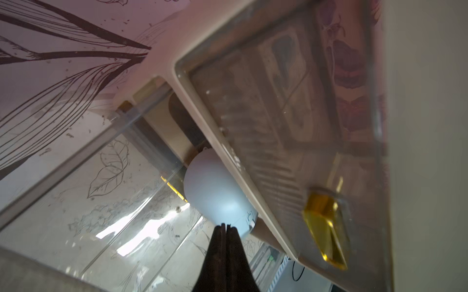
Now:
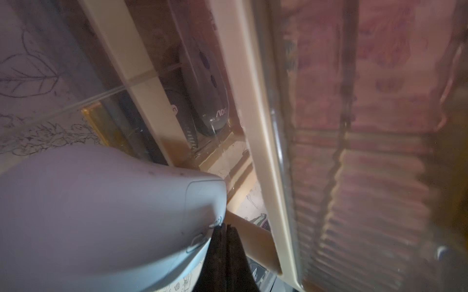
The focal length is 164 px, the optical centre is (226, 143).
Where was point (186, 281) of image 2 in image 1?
hidden
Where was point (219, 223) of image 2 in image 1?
moved
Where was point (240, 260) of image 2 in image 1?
on the gripper
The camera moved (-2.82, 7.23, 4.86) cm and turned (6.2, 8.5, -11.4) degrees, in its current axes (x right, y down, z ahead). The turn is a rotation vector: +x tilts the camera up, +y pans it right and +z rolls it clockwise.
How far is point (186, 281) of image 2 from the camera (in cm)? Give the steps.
Match in image 1: hidden, so can't triangulate
Depth by eye ≈ 24.2 cm
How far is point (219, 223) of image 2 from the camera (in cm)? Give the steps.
Match in image 1: it moved, so can't triangulate
Depth by eye ≈ 9.9 cm
